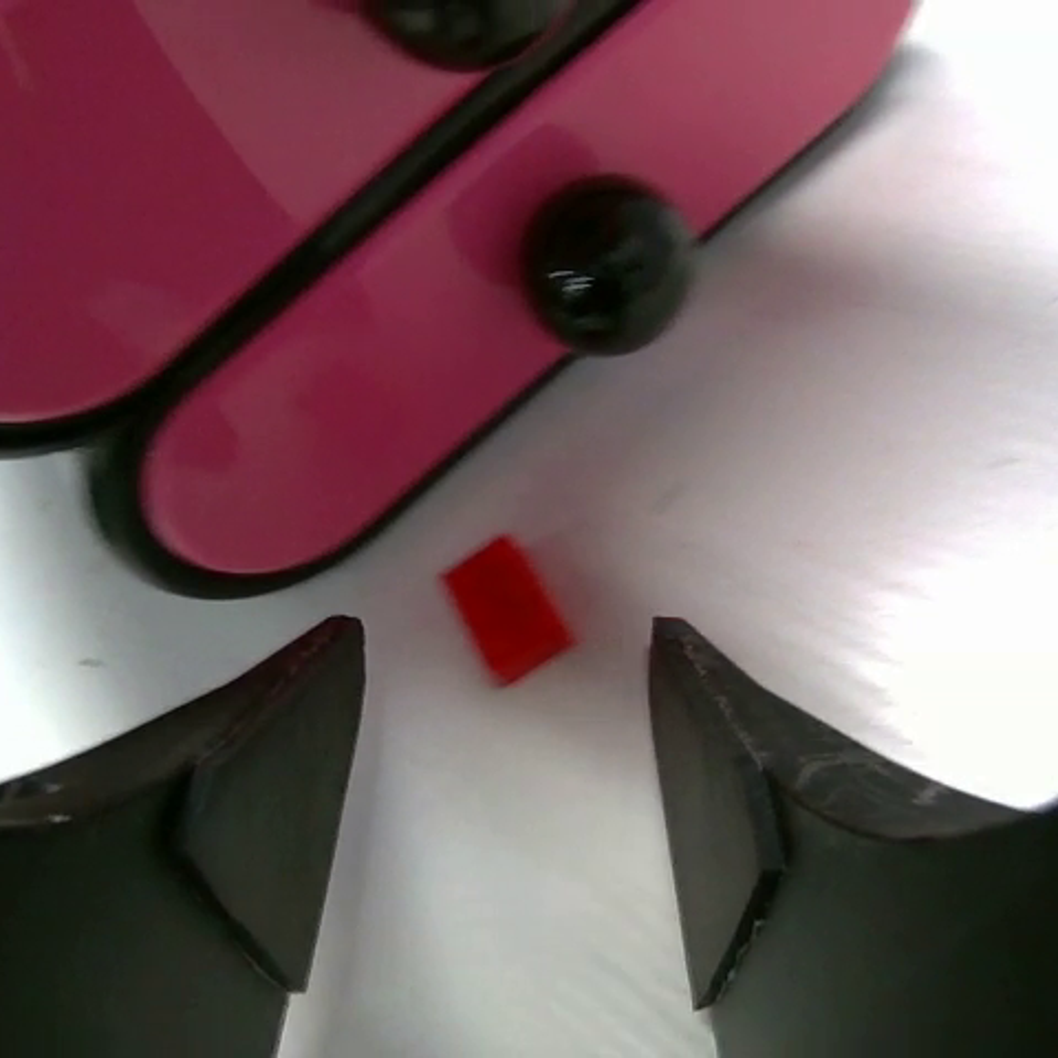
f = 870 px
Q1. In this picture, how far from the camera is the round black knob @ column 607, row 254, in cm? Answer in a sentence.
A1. The estimated depth of the round black knob @ column 607, row 254 from the camera is 14.0 cm.

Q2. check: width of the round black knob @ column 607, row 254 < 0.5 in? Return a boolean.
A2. false

